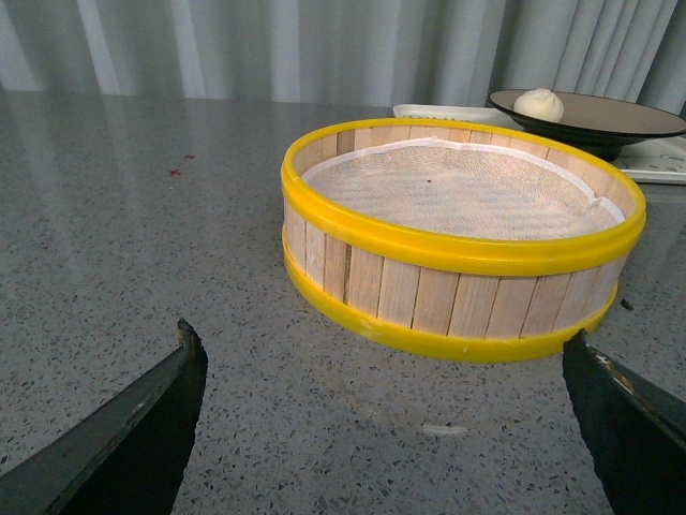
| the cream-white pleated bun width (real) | 5.2cm |
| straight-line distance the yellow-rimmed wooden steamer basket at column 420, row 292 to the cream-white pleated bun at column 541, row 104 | 39.9cm |
